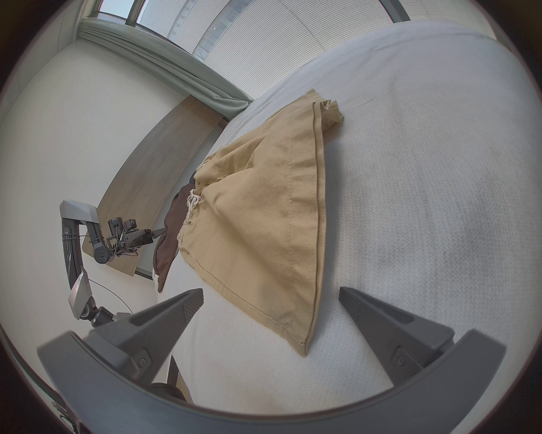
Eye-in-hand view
<question>Distance of the spot at <382, 187> from the lens?</question>
<answer>9.1 centimeters.</answer>
<question>Let me know the depth of the spot at <235, 88>.</question>
<answer>92.0 centimeters.</answer>
<question>Find the distance between the spot at <364, 110> and the spot at <341, 182>.</question>
<answer>11.2 centimeters.</answer>
<question>Find the distance between the spot at <281, 286> and the camera.</question>
<answer>11.5 centimeters.</answer>
<question>how far is it the spot at <211, 276> to the spot at <235, 88></question>
<answer>134.7 centimeters.</answer>
